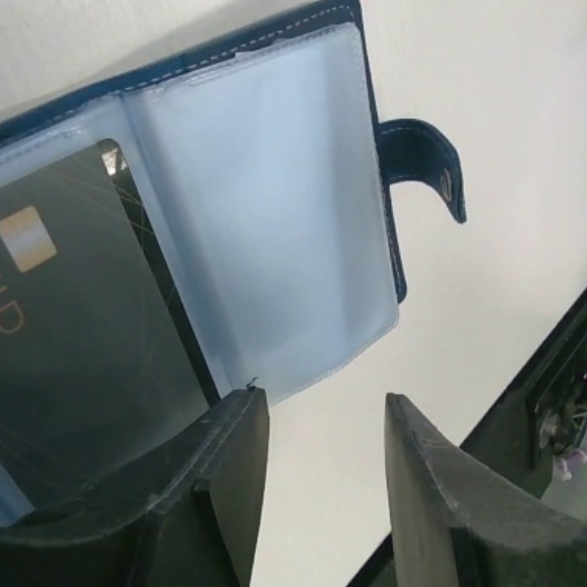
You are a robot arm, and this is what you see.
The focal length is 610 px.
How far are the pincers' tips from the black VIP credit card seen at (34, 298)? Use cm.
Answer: 6.8
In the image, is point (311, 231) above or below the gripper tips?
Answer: above
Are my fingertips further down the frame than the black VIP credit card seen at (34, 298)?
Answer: yes
